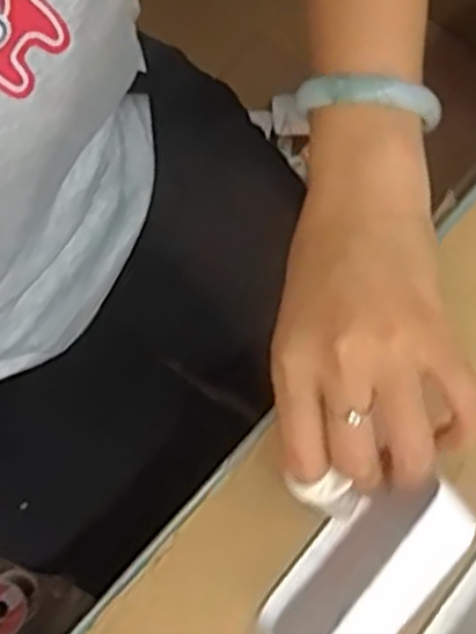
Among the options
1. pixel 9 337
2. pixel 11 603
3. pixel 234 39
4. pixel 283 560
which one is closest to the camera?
pixel 283 560

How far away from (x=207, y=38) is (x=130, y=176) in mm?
141

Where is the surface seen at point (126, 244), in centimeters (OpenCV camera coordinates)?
(-7.0, -4.7, 52.1)

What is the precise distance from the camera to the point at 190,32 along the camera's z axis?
582 millimetres

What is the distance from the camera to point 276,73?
1.856 ft

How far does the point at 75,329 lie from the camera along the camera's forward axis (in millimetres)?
512

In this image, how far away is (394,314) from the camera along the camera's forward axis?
31.5 cm

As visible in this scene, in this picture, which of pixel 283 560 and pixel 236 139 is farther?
pixel 236 139

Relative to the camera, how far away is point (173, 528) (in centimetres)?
38.6

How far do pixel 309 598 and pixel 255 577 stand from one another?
24 millimetres

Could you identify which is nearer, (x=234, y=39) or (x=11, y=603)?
(x=234, y=39)

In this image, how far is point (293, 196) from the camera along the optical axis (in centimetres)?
58.4

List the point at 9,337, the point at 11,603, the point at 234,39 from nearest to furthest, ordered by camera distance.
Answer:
the point at 9,337 → the point at 234,39 → the point at 11,603

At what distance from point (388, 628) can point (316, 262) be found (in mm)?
138

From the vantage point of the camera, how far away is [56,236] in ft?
1.399

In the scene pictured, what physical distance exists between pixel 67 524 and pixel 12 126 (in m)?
0.304

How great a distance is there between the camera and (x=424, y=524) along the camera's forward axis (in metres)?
0.327

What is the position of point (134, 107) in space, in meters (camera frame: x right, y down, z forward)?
(-0.065, -0.133, 0.506)

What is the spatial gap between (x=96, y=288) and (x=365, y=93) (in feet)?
0.784

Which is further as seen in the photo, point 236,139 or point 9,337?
point 236,139

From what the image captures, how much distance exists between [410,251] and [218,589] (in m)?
0.167

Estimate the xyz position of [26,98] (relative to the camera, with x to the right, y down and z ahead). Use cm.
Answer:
(-7.1, -7.3, 27.0)

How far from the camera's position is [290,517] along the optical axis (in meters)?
0.377
